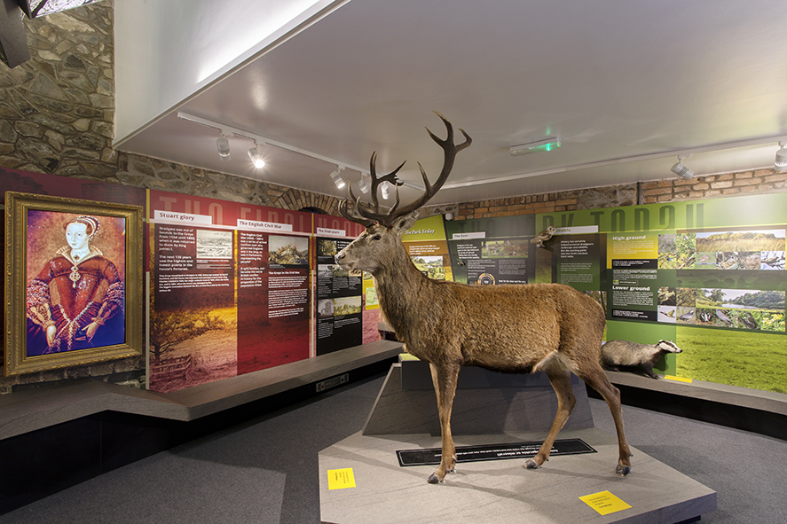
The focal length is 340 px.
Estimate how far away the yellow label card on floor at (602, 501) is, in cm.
185.2
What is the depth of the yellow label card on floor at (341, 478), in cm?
205.3
